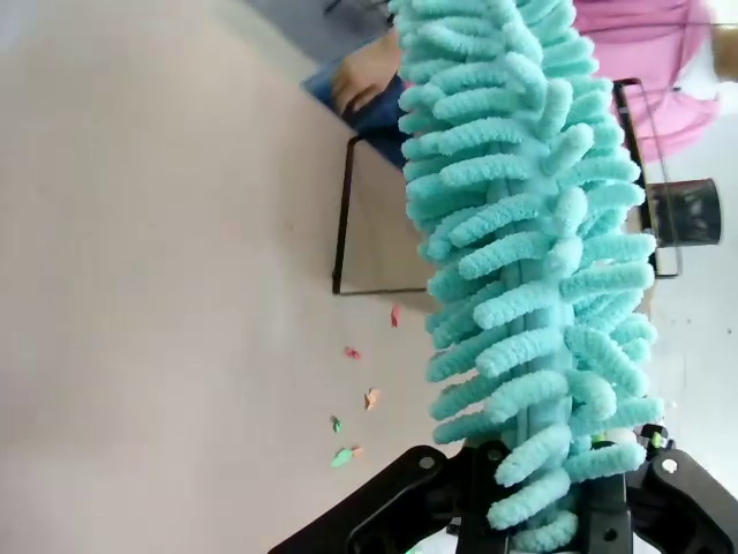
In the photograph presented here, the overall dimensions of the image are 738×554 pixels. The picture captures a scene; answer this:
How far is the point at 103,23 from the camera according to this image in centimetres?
25.5

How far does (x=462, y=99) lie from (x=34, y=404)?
0.304 m

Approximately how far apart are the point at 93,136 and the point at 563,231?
346 millimetres

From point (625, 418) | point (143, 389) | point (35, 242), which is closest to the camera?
point (625, 418)

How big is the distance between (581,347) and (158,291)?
13.85 inches

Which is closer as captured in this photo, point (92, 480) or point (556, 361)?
point (556, 361)

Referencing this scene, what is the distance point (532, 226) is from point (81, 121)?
1.110 ft

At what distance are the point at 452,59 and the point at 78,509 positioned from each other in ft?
1.157

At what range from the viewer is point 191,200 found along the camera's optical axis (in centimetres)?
38.3

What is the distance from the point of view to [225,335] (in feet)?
1.372

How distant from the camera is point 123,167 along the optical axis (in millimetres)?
300

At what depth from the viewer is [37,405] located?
0.209 meters

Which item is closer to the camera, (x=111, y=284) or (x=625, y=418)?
(x=625, y=418)

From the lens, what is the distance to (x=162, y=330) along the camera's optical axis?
13.53 inches

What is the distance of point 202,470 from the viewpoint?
0.364 m

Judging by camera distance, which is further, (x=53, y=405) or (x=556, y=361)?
(x=53, y=405)

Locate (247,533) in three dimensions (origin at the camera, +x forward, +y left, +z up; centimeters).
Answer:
(39.9, 14.5, -26.3)

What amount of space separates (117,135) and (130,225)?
0.265ft

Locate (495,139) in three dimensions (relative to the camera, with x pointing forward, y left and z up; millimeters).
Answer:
(103, -32, 43)

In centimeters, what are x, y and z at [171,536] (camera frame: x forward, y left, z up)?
(30.7, 19.0, -21.8)

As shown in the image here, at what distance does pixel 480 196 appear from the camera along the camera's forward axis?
0.363 feet

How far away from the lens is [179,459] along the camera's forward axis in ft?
1.114

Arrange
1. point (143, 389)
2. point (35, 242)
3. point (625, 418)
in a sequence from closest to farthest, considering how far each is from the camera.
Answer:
point (625, 418) → point (35, 242) → point (143, 389)
